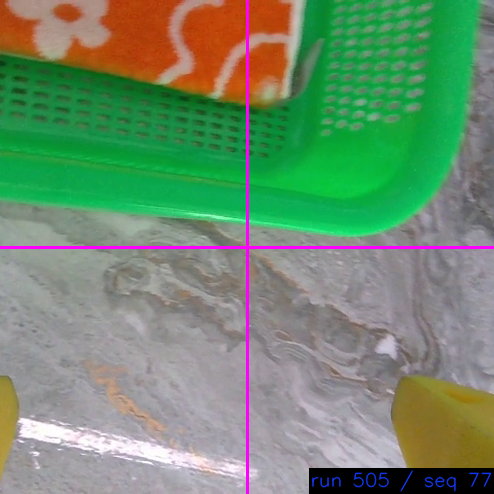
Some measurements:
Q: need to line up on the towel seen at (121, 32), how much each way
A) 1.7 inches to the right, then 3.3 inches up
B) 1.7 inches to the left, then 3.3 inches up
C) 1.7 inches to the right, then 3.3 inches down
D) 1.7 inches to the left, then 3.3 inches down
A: B) 1.7 inches to the left, then 3.3 inches up
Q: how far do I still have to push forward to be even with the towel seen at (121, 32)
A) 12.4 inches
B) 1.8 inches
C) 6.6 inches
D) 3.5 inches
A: C) 6.6 inches
